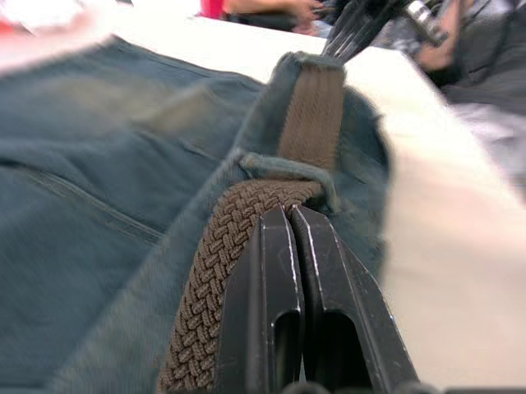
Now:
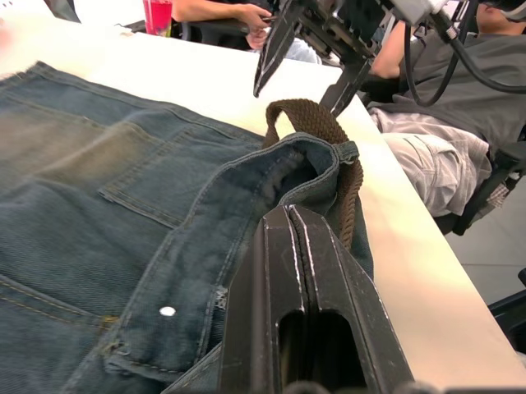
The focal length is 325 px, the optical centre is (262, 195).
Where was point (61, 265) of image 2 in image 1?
[153, 197]
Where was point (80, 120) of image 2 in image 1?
[155, 83]
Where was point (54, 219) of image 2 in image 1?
[144, 159]
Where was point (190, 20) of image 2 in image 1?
[240, 13]
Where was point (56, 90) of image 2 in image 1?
[130, 59]
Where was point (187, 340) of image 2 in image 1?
hidden
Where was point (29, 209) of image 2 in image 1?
[122, 148]
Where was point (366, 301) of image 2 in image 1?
on the gripper
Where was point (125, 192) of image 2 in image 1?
[203, 143]
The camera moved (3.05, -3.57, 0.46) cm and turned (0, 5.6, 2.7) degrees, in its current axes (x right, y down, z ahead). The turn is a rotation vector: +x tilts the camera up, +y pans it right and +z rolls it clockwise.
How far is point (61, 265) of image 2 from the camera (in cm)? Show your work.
Same point in image 1: (153, 197)
Lens distortion: small
With the camera's turn undone = (153, 197) rotated by (0, -5.6, -2.7) degrees = (117, 203)
Disparity in y = 203 - 265 = -62 px
Pixels from centre = 203 - 195 = 8 px
Depth = (focal length * move down - pixels from centre * move ahead) / disparity = (325 * (-3.57) - 8 * 0.46) / (-62) = (-1160.25 - 3.68) / (-62) = -1163.93 / (-62) = 18.8 cm
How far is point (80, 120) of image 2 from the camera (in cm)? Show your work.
Same point in image 1: (155, 83)
Lens distortion: small
With the camera's turn undone = (155, 83) rotated by (0, -5.6, -2.7) degrees = (113, 85)
Disparity in y = 85 - 120 = -35 px
Pixels from centre = 85 - 195 = -110 px
Depth = (focal length * move down - pixels from centre * move ahead) / disparity = (325 * (-3.57) - (-110) * 0.46) / (-35) = (-1160.25 - (-50.6)) / (-35) = -1109.65 / (-35) = 31.7 cm
